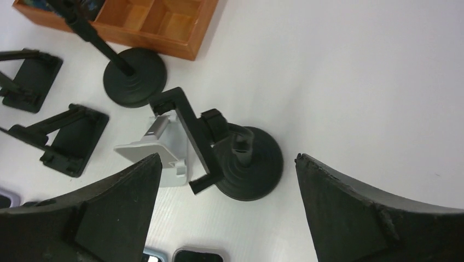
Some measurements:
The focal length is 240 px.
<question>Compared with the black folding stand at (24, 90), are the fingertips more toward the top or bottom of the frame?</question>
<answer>bottom</answer>
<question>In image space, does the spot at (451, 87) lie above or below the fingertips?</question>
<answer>above</answer>
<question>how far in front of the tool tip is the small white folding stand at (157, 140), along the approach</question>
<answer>3.6 inches</answer>
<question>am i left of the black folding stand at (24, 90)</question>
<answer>no</answer>
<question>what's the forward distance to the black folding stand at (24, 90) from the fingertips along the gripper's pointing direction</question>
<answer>8.7 inches</answer>
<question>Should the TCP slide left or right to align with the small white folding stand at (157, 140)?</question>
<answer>left</answer>
